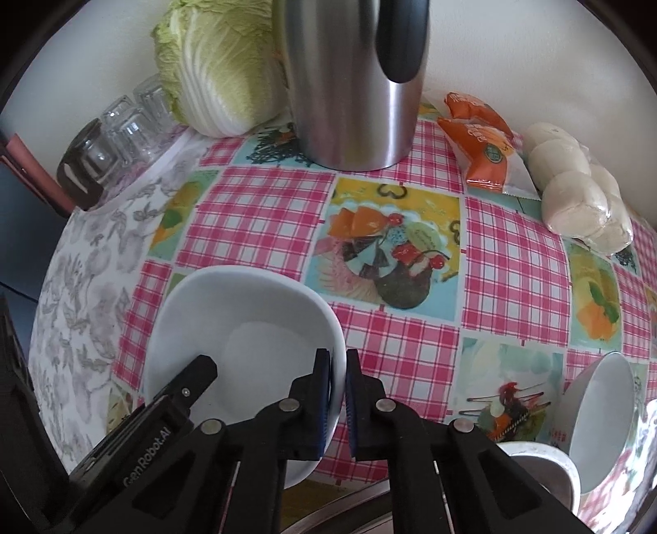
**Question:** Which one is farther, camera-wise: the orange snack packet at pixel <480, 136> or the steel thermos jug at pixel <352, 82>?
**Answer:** My answer is the orange snack packet.

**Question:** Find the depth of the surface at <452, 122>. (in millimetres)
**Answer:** About 198 millimeters from the camera.

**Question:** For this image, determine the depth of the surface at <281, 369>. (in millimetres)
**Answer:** Roughly 157 millimeters from the viewpoint.

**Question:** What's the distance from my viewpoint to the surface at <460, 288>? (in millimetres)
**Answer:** The depth is 177 millimeters.

